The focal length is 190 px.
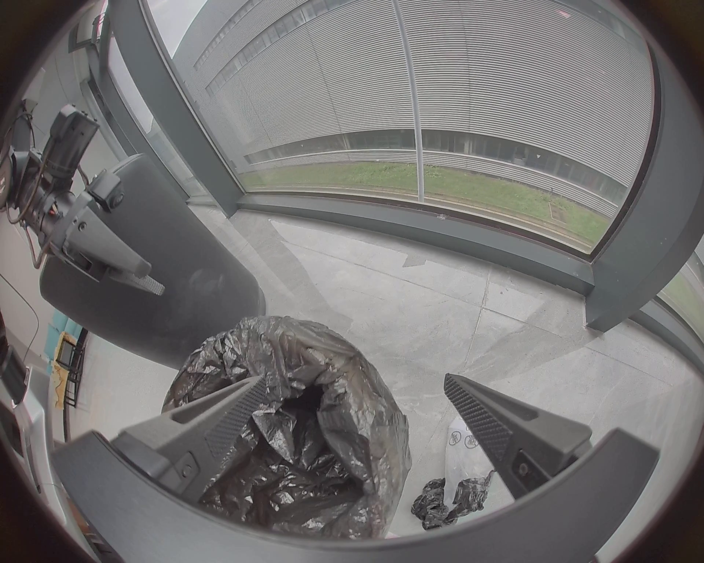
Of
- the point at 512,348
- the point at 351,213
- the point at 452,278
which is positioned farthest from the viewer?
the point at 351,213

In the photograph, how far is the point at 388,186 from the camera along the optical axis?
48.8 centimetres

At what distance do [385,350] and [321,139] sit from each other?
0.582m

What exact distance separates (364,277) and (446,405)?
30.9 cm

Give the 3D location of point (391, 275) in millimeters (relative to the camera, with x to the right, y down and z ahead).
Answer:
(88, -19, 426)

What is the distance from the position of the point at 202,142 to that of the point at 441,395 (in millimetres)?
1263

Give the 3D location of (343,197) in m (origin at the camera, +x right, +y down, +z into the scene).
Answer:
(-0.027, -0.274, 0.576)

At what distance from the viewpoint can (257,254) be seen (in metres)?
0.614

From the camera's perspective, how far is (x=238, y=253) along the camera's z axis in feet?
2.177

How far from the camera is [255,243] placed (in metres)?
0.657

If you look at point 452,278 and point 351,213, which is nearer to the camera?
point 452,278

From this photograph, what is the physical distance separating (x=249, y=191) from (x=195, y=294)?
840 mm

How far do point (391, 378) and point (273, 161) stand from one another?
0.808 m

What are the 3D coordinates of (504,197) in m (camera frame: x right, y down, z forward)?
(0.338, -0.191, 0.329)

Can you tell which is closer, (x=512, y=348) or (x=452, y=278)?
(x=512, y=348)

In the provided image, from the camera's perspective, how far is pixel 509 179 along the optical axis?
0.965 feet

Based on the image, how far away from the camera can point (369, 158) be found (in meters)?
0.448

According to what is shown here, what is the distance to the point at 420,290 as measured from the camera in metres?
0.386

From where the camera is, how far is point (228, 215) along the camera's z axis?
88.5 cm

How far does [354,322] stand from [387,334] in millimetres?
73

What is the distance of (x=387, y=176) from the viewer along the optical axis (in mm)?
465

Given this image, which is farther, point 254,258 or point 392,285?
point 254,258

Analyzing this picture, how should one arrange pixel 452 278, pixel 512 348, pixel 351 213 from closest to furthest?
pixel 512 348 → pixel 452 278 → pixel 351 213
